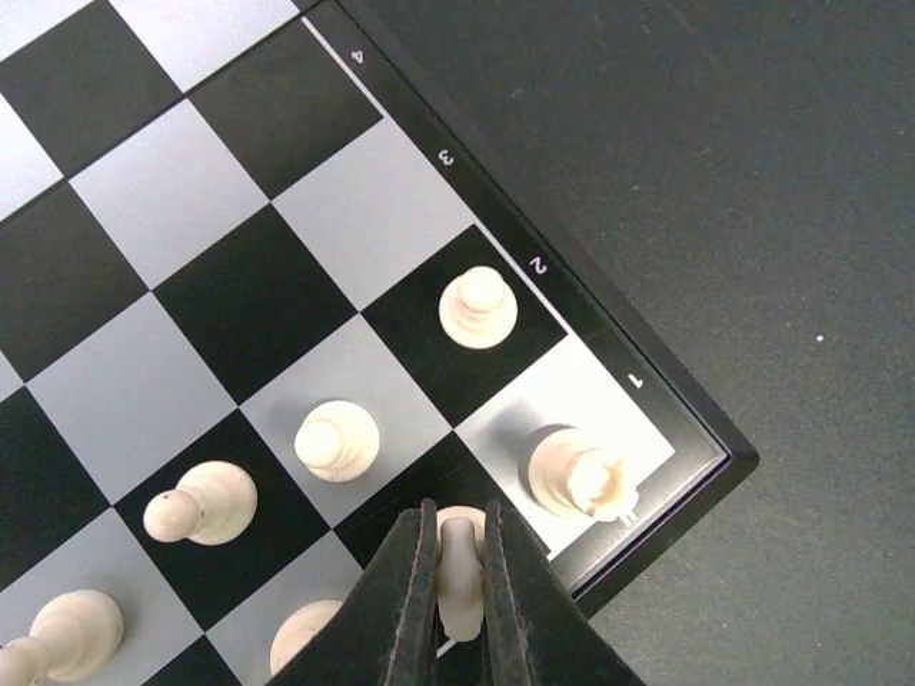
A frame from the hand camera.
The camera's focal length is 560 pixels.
Prompt: Could you work out the distance between the board @ (246,203) and the cream-white pawn @ (338,439)?
[A] 0.7 in
[B] 3.8 in
[C] 2.2 in
[D] 1.3 in
Response: [C]

Prompt: Ignore everything else; how wide is the white pawn @ (210,506)?
Response: 0.6 in

Prompt: Is the breadth of the cream-white pawn @ (338,439) smaller than 1.1 in?
[A] Yes
[B] No
Response: [A]

